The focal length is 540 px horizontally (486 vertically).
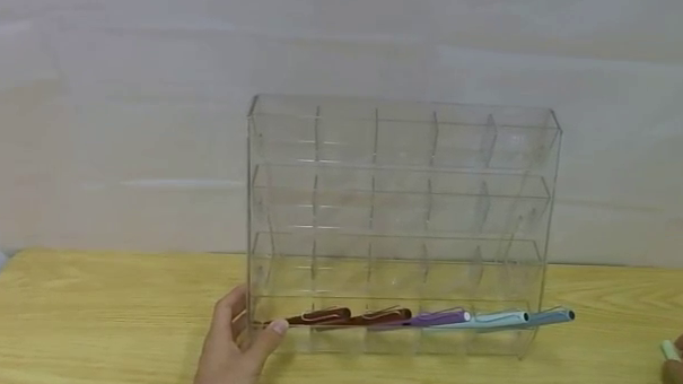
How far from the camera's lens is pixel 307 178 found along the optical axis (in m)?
0.61

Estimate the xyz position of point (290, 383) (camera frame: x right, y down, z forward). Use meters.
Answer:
(-0.054, 0.225, 0.564)

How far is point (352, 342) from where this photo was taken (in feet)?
1.94

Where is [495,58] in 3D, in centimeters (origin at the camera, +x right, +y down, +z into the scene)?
(14.9, -14.3, 51.8)

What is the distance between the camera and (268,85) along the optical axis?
537 millimetres

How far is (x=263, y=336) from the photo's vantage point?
1.740ft

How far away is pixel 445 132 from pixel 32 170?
43.4 cm

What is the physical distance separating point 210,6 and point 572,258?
0.54m

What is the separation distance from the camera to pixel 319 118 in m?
0.55

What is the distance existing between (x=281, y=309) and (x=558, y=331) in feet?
1.09

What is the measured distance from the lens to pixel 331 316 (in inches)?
20.78

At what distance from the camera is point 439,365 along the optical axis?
582mm

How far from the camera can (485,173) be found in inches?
23.63

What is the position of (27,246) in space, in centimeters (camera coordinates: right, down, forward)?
(-38.5, 7.6, 70.0)

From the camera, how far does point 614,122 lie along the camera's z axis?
0.56m
